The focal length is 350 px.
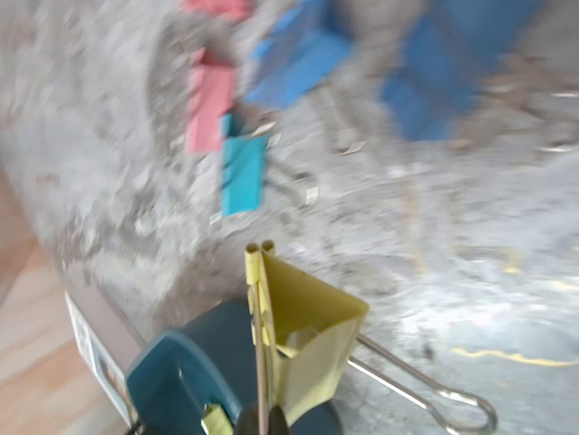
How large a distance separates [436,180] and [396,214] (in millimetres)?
25

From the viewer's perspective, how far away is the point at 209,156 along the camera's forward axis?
0.251 meters

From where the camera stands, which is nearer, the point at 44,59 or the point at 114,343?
the point at 44,59

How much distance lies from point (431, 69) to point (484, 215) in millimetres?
60

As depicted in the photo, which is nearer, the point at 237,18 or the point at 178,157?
the point at 237,18

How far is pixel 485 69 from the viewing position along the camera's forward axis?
0.135 metres

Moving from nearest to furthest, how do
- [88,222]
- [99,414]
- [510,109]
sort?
[510,109]
[88,222]
[99,414]

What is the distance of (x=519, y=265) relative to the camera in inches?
5.89

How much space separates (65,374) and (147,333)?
0.407 metres

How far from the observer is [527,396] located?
0.542 ft

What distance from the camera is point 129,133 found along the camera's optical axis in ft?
1.015

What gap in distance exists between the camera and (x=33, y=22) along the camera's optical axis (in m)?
0.358

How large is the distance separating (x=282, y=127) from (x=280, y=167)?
22 millimetres

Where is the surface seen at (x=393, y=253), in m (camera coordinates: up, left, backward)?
(-0.018, -0.053, -0.184)

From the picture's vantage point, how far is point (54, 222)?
565 millimetres

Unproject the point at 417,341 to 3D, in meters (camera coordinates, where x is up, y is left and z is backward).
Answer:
(-0.063, -0.069, -0.193)

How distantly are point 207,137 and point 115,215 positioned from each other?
233 millimetres

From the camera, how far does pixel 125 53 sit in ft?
0.890

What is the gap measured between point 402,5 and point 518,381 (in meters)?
0.163

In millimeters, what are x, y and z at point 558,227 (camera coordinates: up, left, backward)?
(-4, -101, -138)

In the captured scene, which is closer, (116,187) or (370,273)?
(370,273)

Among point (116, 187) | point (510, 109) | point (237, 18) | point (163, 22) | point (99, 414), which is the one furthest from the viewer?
point (99, 414)

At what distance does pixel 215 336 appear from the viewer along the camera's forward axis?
23.5 cm
